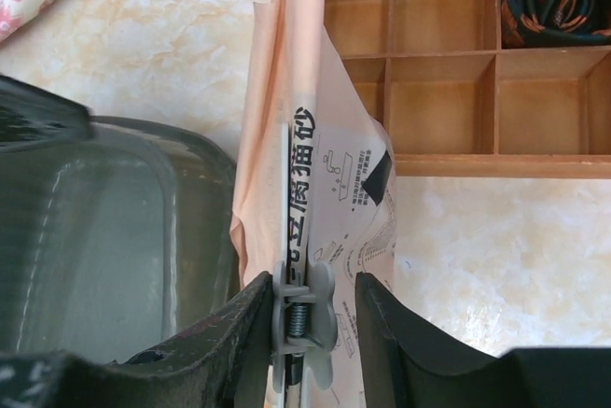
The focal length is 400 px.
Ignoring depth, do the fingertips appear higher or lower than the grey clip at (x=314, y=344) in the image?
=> The fingertips are higher in the image.
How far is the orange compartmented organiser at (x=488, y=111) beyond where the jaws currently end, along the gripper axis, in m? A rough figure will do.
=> The orange compartmented organiser at (x=488, y=111) is 0.20 metres ahead.
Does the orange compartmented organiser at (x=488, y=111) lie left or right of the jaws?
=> I'm going with right.
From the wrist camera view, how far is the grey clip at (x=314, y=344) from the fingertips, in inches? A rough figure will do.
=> Around 1 inch, I'd say.
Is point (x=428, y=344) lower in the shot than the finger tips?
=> Yes.
